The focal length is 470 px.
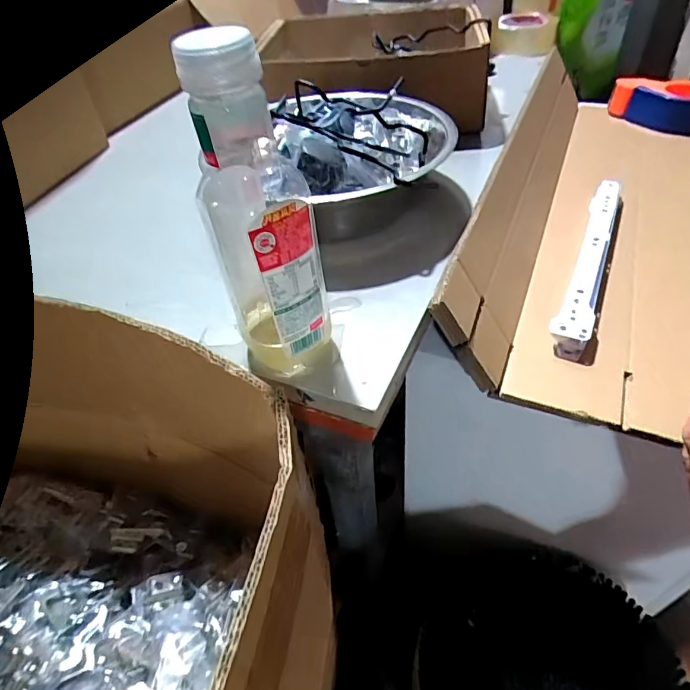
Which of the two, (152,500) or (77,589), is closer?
(77,589)

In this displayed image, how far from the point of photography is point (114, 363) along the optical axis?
449 mm

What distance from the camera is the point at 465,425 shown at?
524mm

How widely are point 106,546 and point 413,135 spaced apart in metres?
0.530

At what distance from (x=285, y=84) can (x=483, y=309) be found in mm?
414

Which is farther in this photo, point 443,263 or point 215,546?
point 215,546

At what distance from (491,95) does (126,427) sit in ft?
2.274

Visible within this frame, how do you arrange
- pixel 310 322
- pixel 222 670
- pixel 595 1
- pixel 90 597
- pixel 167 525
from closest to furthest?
pixel 222 670 < pixel 310 322 < pixel 90 597 < pixel 167 525 < pixel 595 1

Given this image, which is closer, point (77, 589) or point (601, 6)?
point (77, 589)

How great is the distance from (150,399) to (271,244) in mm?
261

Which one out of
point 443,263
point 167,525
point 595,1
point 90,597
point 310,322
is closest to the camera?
point 310,322

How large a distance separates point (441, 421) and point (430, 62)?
16.67 inches

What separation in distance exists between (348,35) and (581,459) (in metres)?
0.668

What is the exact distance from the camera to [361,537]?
1.723ft

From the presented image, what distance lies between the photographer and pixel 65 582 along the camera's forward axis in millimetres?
471

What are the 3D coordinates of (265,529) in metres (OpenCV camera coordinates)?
(-0.036, 0.084, 0.215)

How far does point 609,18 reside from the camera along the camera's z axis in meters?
0.853

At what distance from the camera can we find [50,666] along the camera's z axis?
412 millimetres

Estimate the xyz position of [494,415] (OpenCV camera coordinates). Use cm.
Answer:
(15.8, 7.4, 50.1)

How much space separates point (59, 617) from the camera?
44.9cm

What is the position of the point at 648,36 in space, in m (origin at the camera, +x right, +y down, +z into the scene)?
(0.591, -0.601, 0.923)

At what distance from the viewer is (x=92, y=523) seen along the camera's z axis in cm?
51.0

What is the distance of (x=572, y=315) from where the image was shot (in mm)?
439
